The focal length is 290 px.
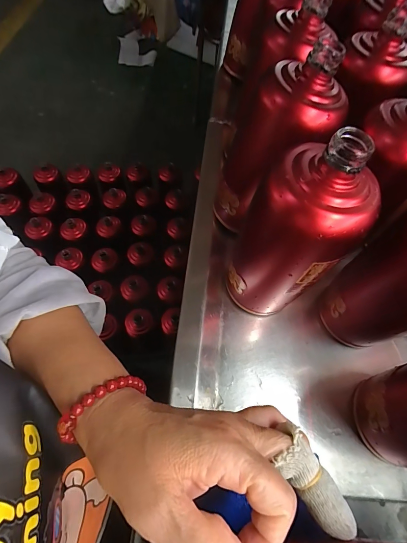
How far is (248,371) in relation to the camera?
29.1cm

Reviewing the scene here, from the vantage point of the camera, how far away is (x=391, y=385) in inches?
9.61

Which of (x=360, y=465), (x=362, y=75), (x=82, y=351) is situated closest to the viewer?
(x=82, y=351)

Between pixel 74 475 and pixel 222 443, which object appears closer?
pixel 222 443

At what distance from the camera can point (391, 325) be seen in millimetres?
257

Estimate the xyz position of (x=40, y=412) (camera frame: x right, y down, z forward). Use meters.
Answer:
(-0.107, 0.093, 0.193)

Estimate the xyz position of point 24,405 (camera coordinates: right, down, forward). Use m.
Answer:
(-0.110, 0.082, 0.180)

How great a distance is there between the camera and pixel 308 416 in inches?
10.93

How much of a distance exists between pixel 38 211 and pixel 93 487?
834 mm

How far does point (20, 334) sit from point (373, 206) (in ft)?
0.889

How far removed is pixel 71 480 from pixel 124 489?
120mm

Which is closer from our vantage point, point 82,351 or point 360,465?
point 82,351

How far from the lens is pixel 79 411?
0.176m

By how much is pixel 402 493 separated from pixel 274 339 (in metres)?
0.167

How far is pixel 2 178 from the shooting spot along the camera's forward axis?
2.939 ft

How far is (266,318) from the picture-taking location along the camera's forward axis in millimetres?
323

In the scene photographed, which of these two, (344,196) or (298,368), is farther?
(298,368)

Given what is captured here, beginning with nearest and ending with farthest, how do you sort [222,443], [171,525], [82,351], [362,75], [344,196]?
1. [171,525]
2. [222,443]
3. [344,196]
4. [82,351]
5. [362,75]

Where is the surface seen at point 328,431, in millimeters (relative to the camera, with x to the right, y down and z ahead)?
(117, 150, 274)

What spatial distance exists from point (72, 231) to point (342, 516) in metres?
0.847

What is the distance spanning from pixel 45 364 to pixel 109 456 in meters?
0.088

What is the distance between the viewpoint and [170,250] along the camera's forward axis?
2.756 feet

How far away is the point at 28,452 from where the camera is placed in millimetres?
172
